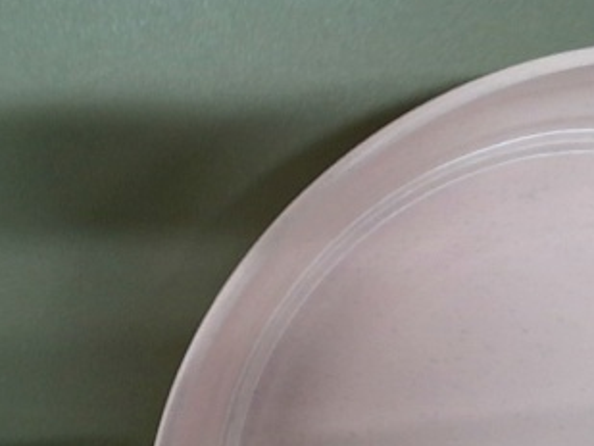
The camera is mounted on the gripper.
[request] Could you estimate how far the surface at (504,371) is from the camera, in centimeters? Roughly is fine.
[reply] around 17 centimeters
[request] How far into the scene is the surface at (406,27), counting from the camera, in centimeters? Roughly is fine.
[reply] around 16 centimeters
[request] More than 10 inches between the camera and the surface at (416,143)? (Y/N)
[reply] N
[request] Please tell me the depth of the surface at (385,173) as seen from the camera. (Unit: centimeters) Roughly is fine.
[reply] around 16 centimeters
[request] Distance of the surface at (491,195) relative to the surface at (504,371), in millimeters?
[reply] around 41 millimeters
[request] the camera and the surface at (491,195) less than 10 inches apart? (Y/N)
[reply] Y
